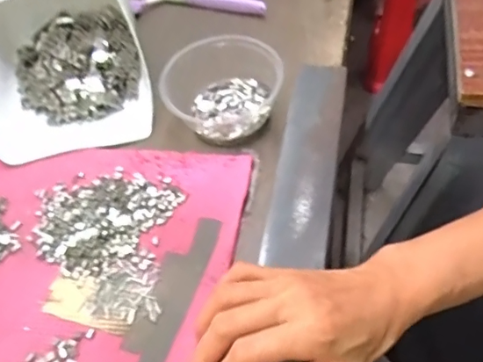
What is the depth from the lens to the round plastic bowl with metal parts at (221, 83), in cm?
47.2
